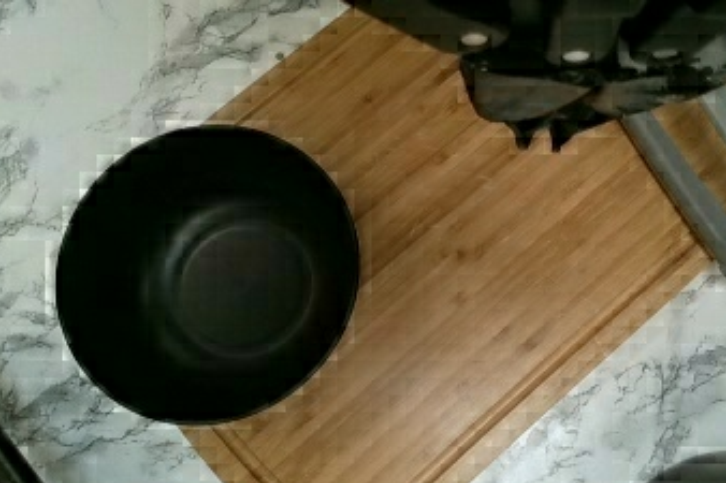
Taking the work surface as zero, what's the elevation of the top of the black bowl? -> Its top is 3.3 inches up.
